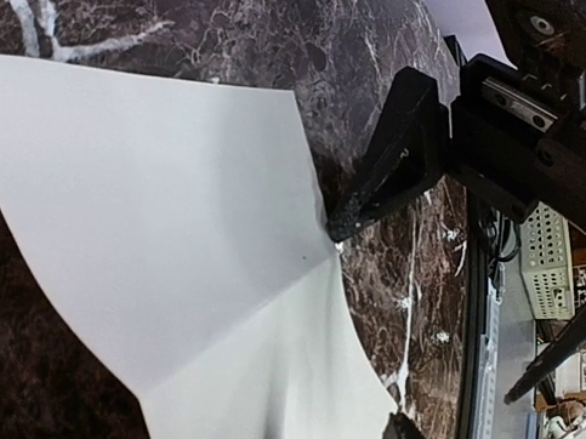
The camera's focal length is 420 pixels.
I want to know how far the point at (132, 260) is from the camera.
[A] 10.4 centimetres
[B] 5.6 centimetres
[A] 10.4 centimetres
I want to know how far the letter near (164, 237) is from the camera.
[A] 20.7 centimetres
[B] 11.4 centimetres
[B] 11.4 centimetres
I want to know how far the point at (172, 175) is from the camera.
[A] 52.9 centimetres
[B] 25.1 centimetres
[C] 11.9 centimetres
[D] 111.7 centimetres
[C] 11.9 centimetres
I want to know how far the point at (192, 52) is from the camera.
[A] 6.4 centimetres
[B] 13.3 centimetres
[B] 13.3 centimetres
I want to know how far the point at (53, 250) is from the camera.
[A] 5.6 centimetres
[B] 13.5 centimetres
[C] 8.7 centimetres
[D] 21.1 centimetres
[C] 8.7 centimetres
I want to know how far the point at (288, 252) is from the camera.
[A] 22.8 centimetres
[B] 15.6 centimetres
[B] 15.6 centimetres
